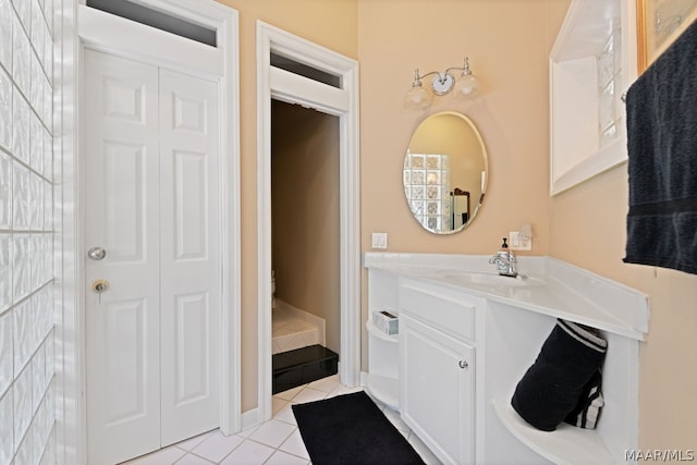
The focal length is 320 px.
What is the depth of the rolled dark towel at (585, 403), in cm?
117.8
